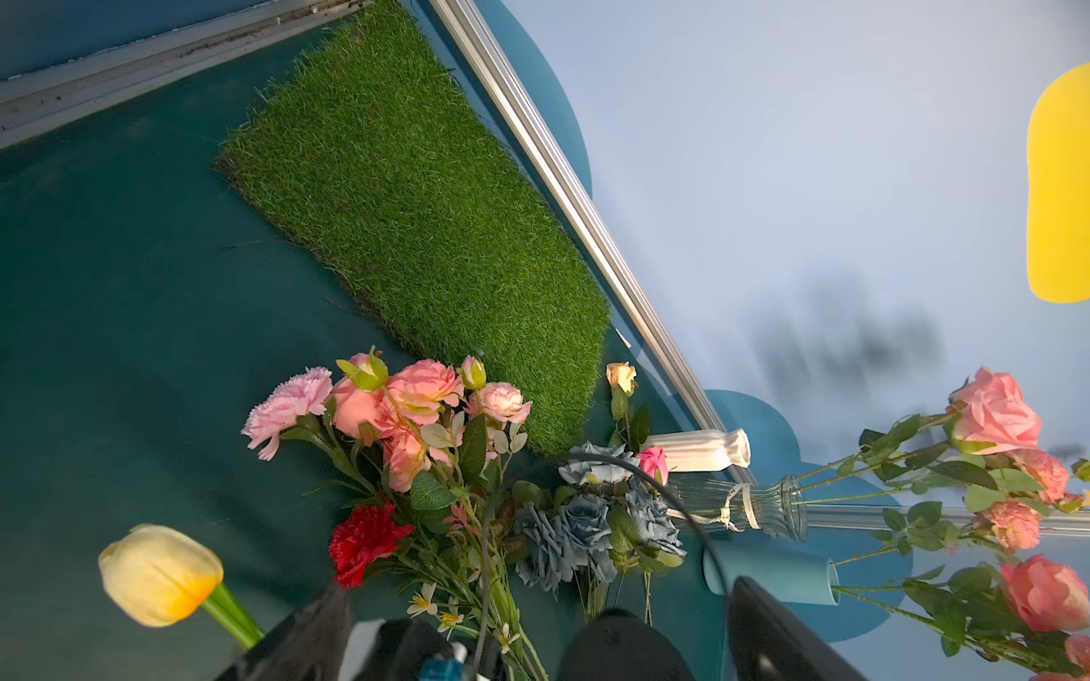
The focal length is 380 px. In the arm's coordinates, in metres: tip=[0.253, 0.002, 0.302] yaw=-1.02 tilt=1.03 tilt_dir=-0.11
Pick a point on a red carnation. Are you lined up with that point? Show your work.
Red carnation: at (365, 540)
Spot straight below the gripper: (269, 517)
Error right in the image ~ 0.056 m
Error up in the image ~ -0.016 m
Image right, in the arm's axes = (cos(yaw), sin(yaw)) = (cos(-1.02), sin(-1.02)) = (0.523, -0.852)
Image up, in the arm's axes = (-sin(yaw), cos(yaw)) = (0.852, 0.523)
Move = error right * image right + error up * image up = 0.056 * (0.523, -0.852) + (-0.016) * (0.852, 0.523) = (0.016, -0.056) m
Goal = tip + move = (0.253, 0.002) + (0.016, -0.056) = (0.269, -0.054) m
Length of the move = sqrt(0.016**2 + (-0.056)**2) = 0.058 m
Lined up (within 0.02 m)? 0.058 >= 0.02, so no
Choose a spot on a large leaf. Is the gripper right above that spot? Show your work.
Large leaf: at (429, 497)
Spot straight below the gripper: (269, 517)
Error right in the image ~ 0.086 m
Error up in the image ~ 0.013 m
Image right, in the arm's axes = (cos(yaw), sin(yaw)) = (cos(-1.02), sin(-1.02)) = (0.523, -0.852)
Image up, in the arm's axes = (-sin(yaw), cos(yaw)) = (0.852, 0.523)
Move = error right * image right + error up * image up = 0.086 * (0.523, -0.852) + 0.013 * (0.852, 0.523) = (0.056, -0.066) m
Goal = tip + move = (0.253, 0.002) + (0.056, -0.066) = (0.309, -0.064) m
Length of the move = sqrt(0.056**2 + (-0.066)**2) = 0.087 m
Lined up (within 0.02 m)? 0.087 >= 0.02, so no
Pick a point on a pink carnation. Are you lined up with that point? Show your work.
Pink carnation: at (301, 395)
Spot straight below the gripper: (269, 517)
Error right in the image ~ -0.004 m
Error up in the image ~ 0.080 m
Image right, in the arm's axes = (cos(yaw), sin(yaw)) = (cos(-1.02), sin(-1.02)) = (0.523, -0.852)
Image up, in the arm's axes = (-sin(yaw), cos(yaw)) = (0.852, 0.523)
Move = error right * image right + error up * image up = -0.004 * (0.523, -0.852) + 0.080 * (0.852, 0.523) = (0.066, 0.045) m
Goal = tip + move = (0.253, 0.002) + (0.066, 0.045) = (0.319, 0.047) m
Length of the move = sqrt(0.066**2 + 0.045**2) = 0.080 m
Lined up (within 0.02 m)? 0.080 >= 0.02, so no
